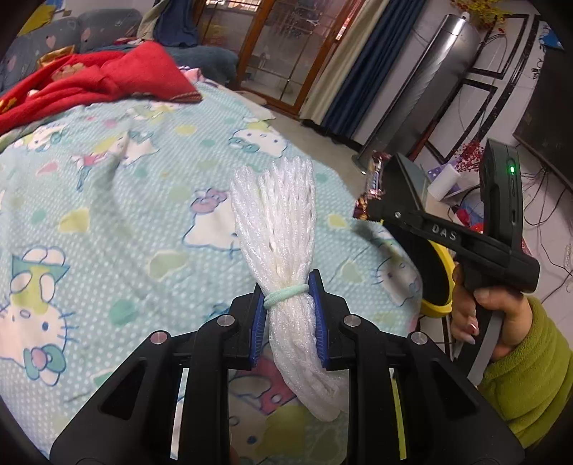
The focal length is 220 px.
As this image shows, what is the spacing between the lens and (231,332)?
0.070 m

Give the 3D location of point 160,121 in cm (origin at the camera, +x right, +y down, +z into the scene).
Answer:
(-18.7, -15.8, 26.2)

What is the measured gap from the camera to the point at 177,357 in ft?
0.196

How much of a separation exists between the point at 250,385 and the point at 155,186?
0.193 meters

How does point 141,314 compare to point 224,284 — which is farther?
point 224,284

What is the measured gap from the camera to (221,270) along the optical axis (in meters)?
0.163

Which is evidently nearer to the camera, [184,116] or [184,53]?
[184,116]

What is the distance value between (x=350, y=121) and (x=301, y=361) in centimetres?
216.2

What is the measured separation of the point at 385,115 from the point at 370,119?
332 mm

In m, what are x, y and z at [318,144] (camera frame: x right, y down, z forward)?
(0.283, -0.742, 1.846)

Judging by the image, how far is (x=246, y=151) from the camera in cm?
28.8

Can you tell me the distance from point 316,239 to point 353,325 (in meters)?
0.160

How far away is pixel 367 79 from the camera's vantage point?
149.8 centimetres

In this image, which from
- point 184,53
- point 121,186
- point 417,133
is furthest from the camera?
point 417,133

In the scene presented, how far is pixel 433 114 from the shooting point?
1363 mm

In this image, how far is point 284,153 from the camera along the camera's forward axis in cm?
31.8

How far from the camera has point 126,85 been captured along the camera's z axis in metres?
0.255

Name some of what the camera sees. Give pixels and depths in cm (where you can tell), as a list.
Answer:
- grey tower fan (425, 89): 119.4 cm
- red blanket (107, 78)
- blue cartoon-print bedcover (125, 200): 16.3 cm
